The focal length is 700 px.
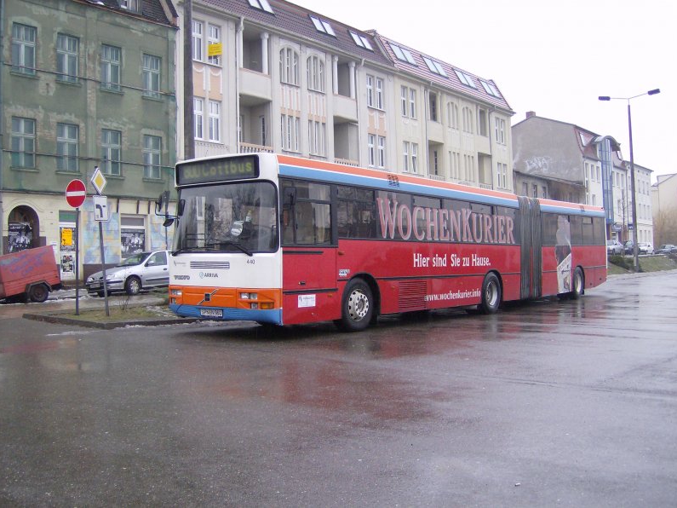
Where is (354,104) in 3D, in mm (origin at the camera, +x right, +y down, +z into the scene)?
(949, -8768, 41062)

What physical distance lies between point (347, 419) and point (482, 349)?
4928 mm

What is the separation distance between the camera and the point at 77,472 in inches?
183

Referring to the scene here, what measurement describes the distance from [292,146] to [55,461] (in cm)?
3259

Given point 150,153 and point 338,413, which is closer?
point 338,413

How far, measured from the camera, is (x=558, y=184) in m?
67.7

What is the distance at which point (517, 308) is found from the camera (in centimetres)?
1931

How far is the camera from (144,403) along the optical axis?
22.0ft

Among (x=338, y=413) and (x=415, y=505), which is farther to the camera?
(x=338, y=413)

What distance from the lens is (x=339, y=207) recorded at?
12883mm

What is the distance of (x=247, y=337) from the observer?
40.8ft

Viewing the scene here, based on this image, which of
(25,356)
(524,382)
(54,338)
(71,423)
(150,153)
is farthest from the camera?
(150,153)

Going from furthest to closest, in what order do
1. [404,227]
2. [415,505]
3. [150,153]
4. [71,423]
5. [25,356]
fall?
[150,153] > [404,227] > [25,356] > [71,423] > [415,505]

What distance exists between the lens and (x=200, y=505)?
13.3ft

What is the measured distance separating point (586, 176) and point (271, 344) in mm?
68102

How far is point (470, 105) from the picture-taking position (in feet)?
173

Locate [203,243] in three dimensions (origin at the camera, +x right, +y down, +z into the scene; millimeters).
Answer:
(-2332, -185, 12134)

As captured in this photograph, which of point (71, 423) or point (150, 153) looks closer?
point (71, 423)

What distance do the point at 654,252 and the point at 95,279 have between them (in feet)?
205

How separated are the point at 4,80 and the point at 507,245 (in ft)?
69.3

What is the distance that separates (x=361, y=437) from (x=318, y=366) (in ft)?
11.7

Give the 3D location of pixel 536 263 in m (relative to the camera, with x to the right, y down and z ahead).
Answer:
(5.62, 0.28, 19.90)

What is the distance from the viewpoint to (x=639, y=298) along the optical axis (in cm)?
2195
